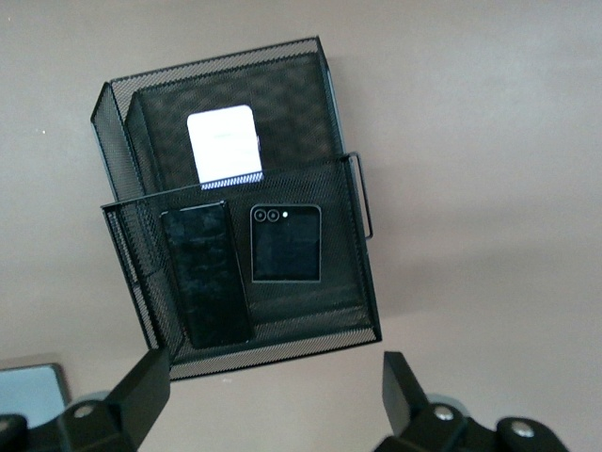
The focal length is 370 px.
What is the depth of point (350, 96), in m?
0.479
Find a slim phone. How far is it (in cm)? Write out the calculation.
Position in the image: (204, 272)
Edge pixels: (193, 207), (219, 345)
Apparent size = √((219 − 193)² + (345 − 207)²) = 140 px
Real size ≈ 15.4 cm
Depth = focal length × real size ÷ apparent size = 370 × 15.4 ÷ 140 = 40.7 cm
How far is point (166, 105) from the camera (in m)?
0.476
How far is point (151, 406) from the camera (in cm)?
13.3
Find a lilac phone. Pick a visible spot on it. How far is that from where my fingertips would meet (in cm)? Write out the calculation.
Where the fingertips would meet: at (279, 360), depth ≈ 16.4 cm
Lilac phone: at (224, 143), depth ≈ 40.4 cm
Forward = object depth − fingertip depth = 40.4 − 16.4 = 24.0 cm
Right of the fingertips ≈ -7.7 cm
Down from the fingertips ≈ -15.3 cm
Straight-line distance = √(forward² + right² + down²) = √(24.0² + (-7.7)² + (-15.3)²) = 29.5 cm
